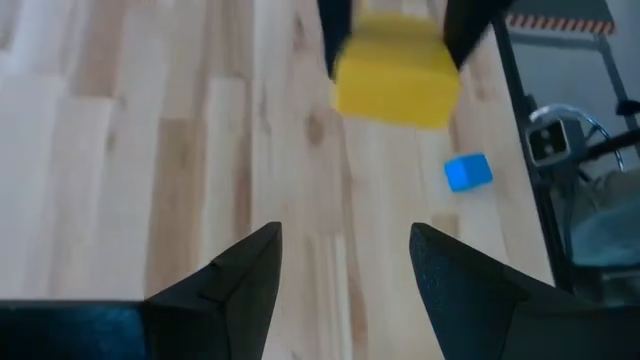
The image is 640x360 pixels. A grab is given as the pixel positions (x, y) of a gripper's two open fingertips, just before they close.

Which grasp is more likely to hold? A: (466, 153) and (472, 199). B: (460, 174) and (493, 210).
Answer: A

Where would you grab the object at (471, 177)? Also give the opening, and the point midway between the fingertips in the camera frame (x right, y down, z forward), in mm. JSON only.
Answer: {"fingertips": [[453, 150], [471, 202]], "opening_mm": 61, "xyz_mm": [152, -8, 351]}

